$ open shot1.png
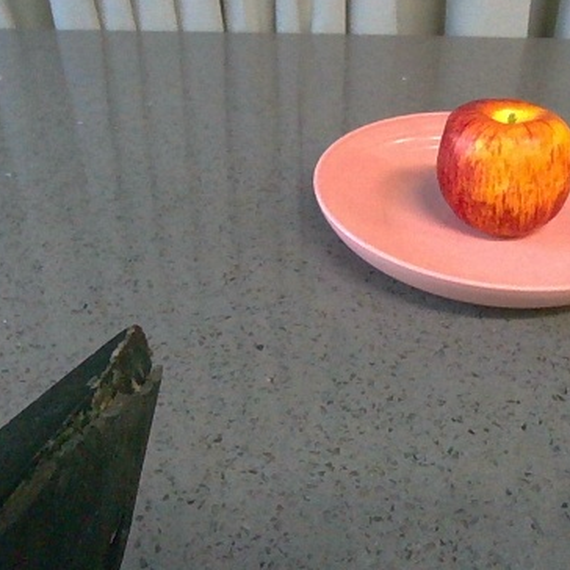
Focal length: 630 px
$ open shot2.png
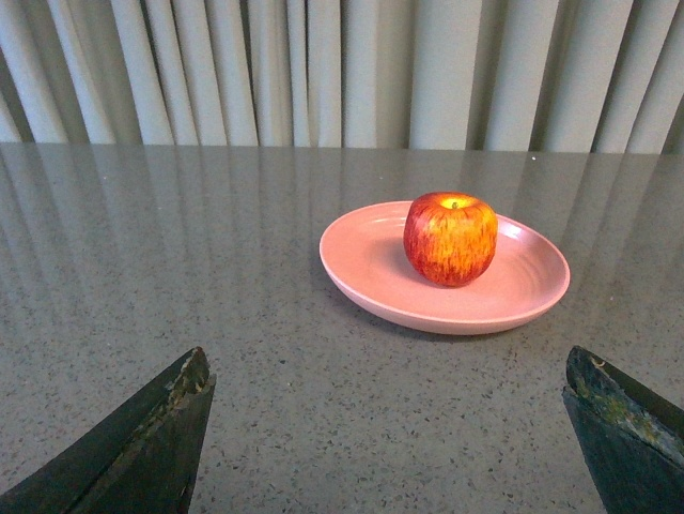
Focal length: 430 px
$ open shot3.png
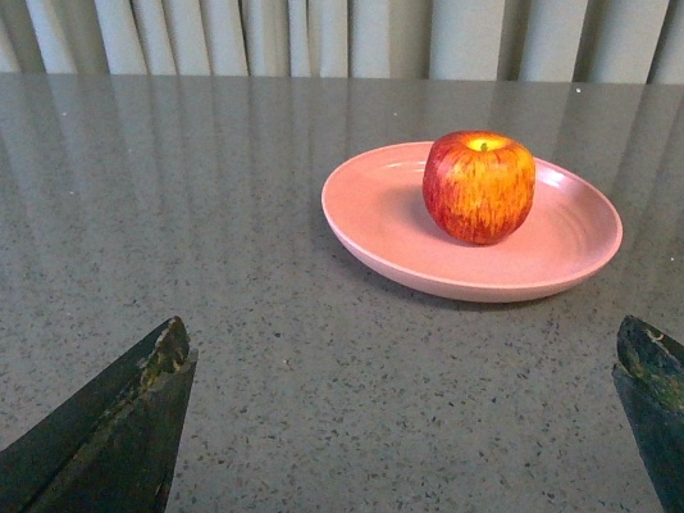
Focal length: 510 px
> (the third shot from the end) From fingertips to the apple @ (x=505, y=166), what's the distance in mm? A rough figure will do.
Estimated at 215 millimetres.
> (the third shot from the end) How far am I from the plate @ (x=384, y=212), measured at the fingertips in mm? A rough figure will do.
Estimated at 258 millimetres.
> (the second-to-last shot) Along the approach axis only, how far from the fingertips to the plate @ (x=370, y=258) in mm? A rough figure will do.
Approx. 248 millimetres.
